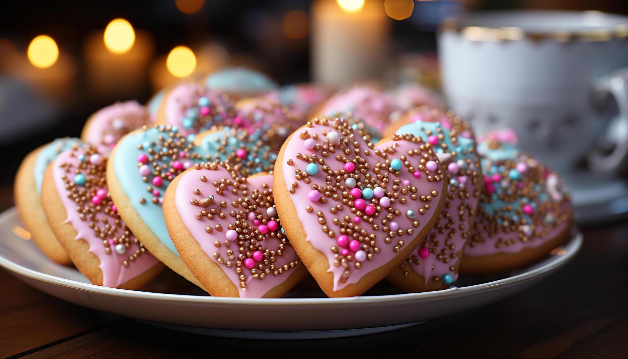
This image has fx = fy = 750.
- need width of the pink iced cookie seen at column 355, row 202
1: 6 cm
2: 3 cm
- 1: 6 cm
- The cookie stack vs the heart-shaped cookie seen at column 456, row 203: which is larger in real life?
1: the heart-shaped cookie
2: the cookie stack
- 2: the cookie stack
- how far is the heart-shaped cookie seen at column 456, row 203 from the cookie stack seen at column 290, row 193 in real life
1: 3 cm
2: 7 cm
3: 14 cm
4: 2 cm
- 2: 7 cm
